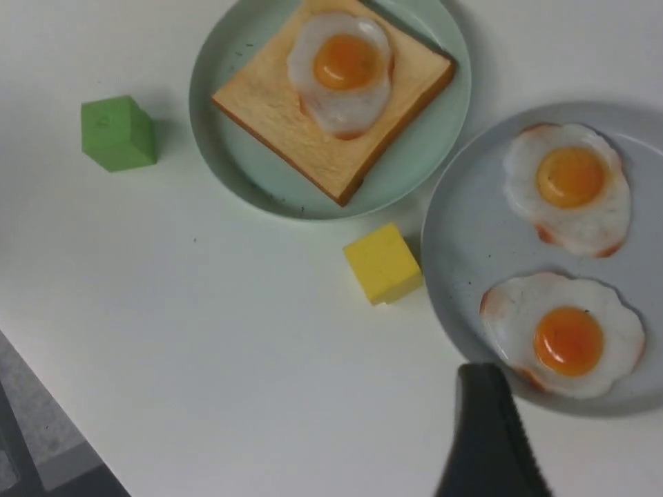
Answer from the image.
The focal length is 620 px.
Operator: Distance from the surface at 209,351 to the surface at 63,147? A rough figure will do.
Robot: approx 19 centimetres
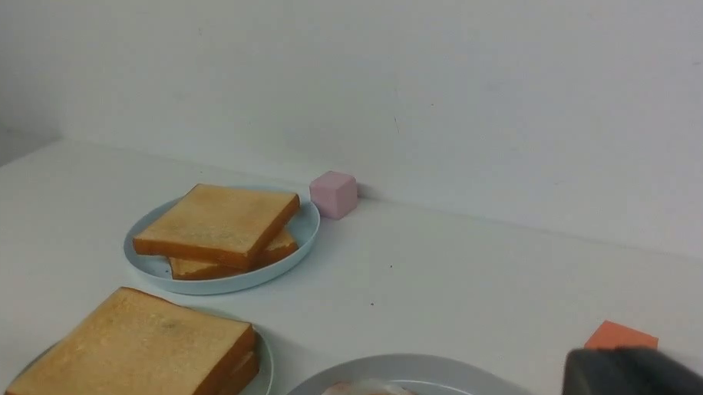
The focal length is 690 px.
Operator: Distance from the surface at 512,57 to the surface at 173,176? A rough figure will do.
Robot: approx 43 centimetres
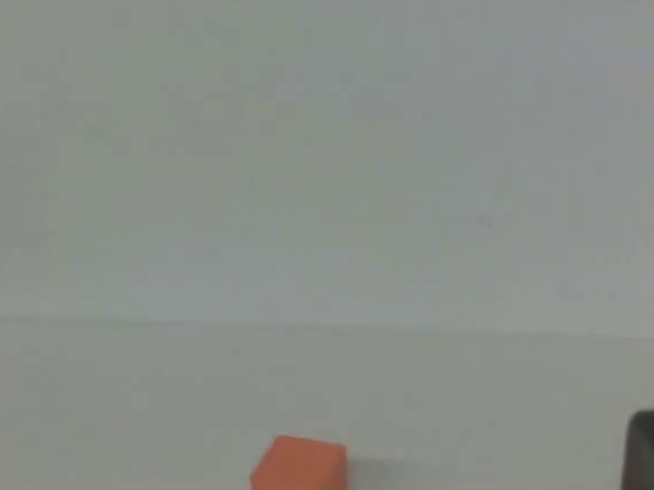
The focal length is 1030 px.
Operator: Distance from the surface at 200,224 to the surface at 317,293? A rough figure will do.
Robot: approx 8 centimetres
